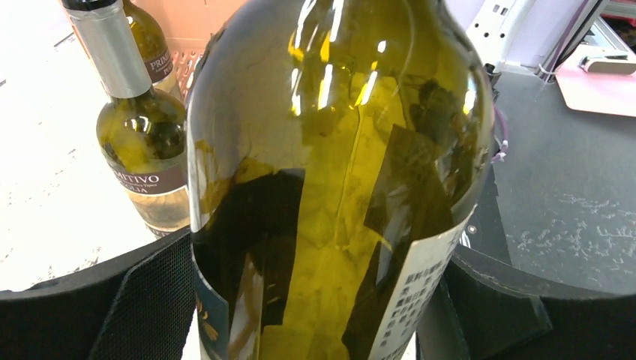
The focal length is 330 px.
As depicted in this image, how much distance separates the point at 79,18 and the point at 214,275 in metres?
0.183

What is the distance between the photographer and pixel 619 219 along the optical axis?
0.475 meters

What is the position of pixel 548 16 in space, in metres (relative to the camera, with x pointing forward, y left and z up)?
(0.638, -0.453, 0.334)

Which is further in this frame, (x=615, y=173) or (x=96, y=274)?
(x=615, y=173)

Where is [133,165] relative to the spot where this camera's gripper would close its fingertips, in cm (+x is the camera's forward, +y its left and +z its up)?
(9.2, 13.3, 3.3)

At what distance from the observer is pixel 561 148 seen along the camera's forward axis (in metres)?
0.565

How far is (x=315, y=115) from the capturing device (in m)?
0.062

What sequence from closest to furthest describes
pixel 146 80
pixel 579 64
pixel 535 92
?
pixel 146 80
pixel 535 92
pixel 579 64

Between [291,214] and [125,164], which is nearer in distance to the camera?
[291,214]

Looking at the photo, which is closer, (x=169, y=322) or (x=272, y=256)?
(x=272, y=256)

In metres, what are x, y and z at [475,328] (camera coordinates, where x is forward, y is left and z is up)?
(0.078, -0.037, -0.035)

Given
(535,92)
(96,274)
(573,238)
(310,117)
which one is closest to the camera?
(310,117)

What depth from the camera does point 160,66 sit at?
0.354 meters

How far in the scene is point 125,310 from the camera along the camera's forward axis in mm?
78

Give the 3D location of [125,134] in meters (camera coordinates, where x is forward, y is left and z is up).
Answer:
(0.231, 0.140, 0.035)

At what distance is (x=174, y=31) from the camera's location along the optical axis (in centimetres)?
39.1

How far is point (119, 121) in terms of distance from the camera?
8.98 inches

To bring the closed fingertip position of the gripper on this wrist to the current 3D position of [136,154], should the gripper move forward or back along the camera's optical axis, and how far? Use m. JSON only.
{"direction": "forward", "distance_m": 0.088}

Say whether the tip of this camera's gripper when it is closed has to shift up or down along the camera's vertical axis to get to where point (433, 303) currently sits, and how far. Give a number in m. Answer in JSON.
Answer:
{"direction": "down", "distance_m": 0.020}

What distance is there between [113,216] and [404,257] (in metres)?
0.441

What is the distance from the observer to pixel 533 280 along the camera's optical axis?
3.08 inches

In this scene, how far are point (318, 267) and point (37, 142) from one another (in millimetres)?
590

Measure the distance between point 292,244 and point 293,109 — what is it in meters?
0.030

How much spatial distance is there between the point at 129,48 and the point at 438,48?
0.209 meters

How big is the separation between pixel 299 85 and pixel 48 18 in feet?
2.836

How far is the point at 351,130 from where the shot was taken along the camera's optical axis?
0.062 metres

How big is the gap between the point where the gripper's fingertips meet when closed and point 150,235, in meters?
0.326
